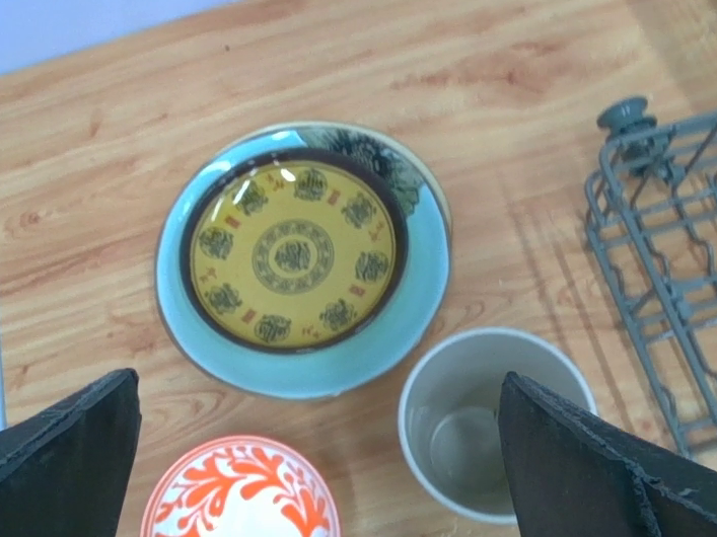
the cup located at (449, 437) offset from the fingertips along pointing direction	4.9 inches
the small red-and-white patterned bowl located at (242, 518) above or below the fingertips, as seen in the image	below
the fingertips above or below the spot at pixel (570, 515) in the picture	above
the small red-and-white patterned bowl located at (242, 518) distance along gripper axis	3.2 inches
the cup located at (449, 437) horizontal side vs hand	right
